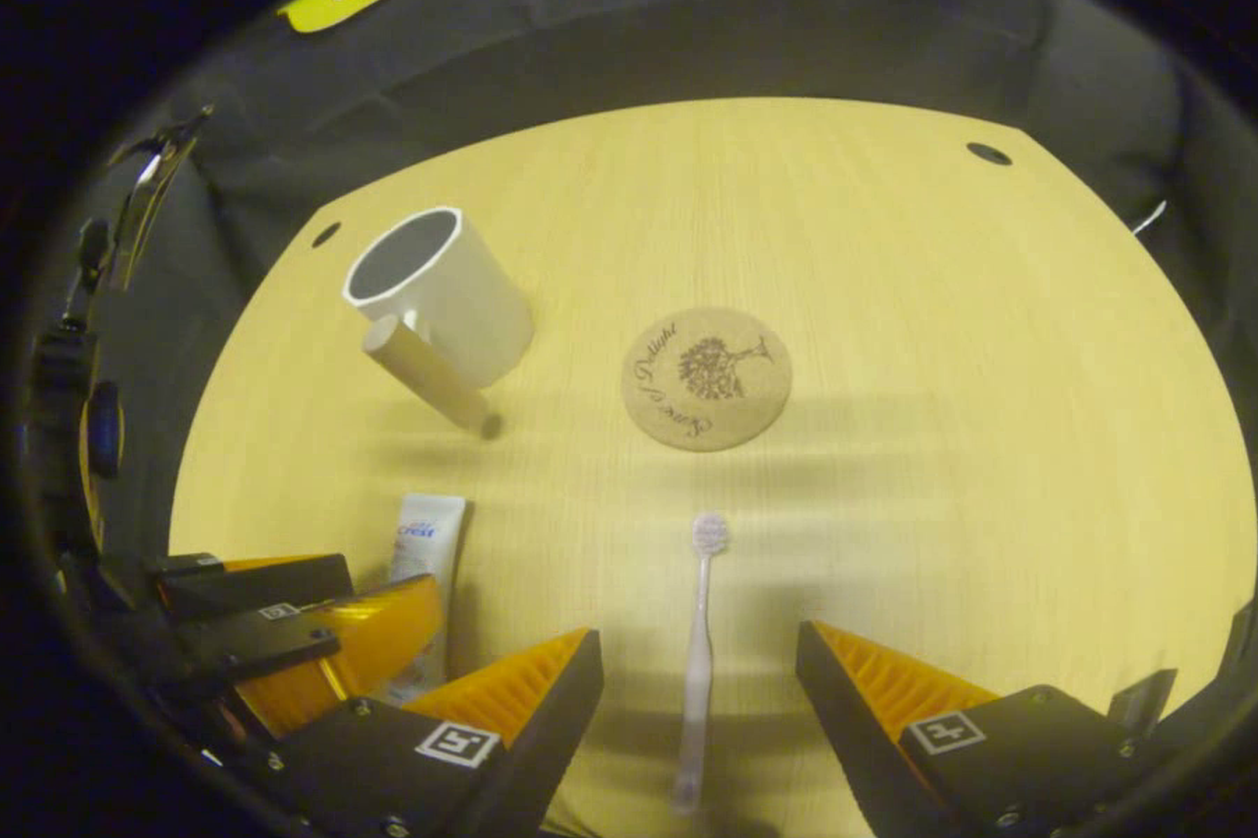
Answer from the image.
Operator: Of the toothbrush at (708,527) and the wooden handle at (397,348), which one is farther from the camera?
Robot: the toothbrush
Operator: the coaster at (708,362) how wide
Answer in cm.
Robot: About 9.1 cm across.
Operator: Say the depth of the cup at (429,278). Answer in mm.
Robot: Its depth is about 170 mm.
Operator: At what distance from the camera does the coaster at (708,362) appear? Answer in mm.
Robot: I'd estimate 238 mm.
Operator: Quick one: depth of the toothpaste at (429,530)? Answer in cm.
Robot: About 20.3 cm from the camera.
